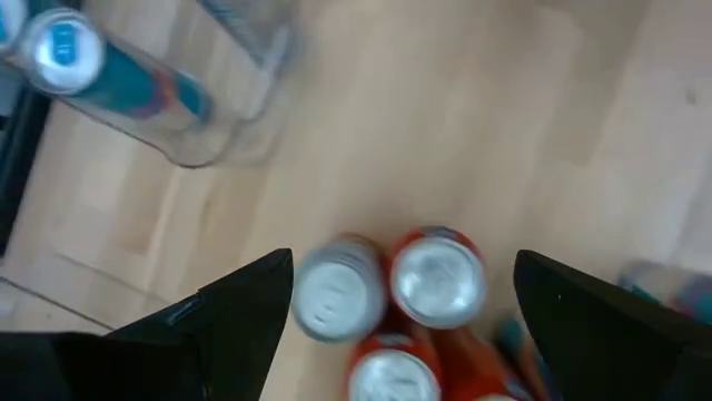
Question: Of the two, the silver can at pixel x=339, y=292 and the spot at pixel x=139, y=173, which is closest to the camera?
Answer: silver can at pixel x=339, y=292

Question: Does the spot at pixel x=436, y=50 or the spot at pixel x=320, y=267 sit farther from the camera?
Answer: spot at pixel x=436, y=50

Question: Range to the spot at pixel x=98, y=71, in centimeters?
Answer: 22.5

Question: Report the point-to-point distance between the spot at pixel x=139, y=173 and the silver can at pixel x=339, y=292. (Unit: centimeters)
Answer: 26.3

